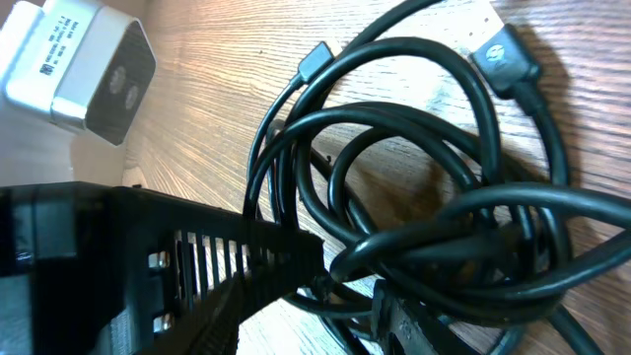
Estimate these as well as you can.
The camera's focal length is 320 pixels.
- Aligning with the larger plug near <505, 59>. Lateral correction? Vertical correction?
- right: 6.3 cm, then up: 6.3 cm
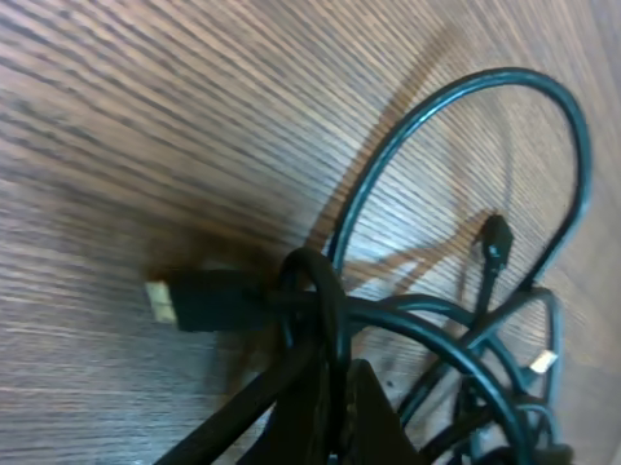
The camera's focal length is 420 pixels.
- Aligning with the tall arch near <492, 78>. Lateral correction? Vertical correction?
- right: 5.5 cm, then up: 5.7 cm
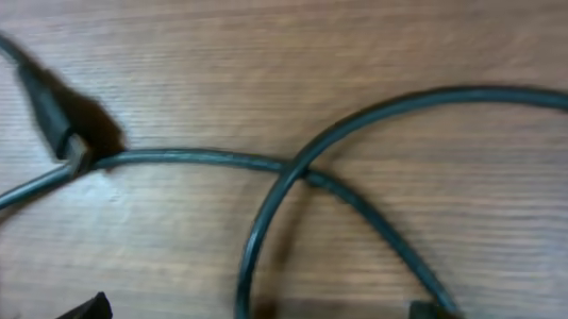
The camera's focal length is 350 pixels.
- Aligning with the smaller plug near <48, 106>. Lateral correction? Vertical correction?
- left: 8.3 cm, then up: 4.6 cm
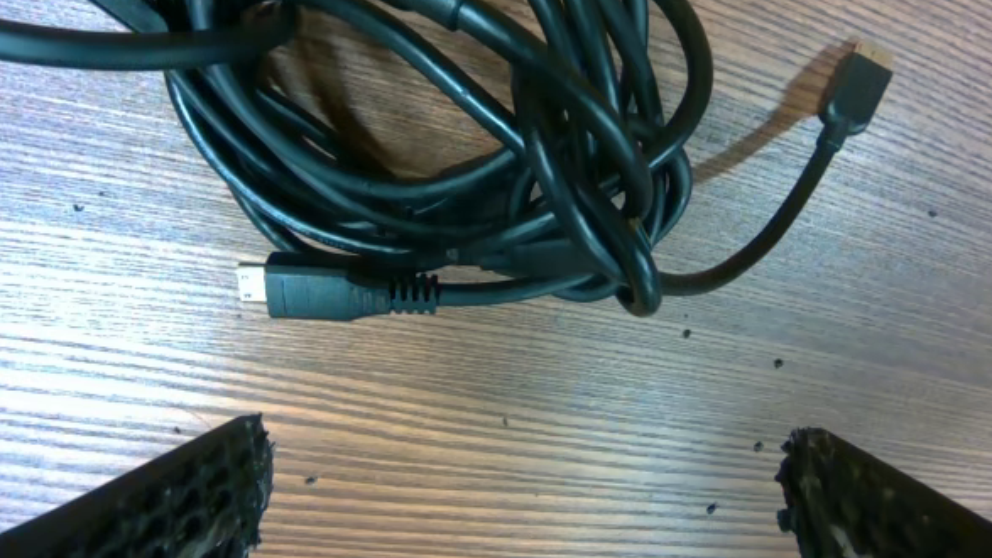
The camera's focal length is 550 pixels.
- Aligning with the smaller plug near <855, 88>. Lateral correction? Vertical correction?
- right: 9.7 cm, then up: 4.5 cm
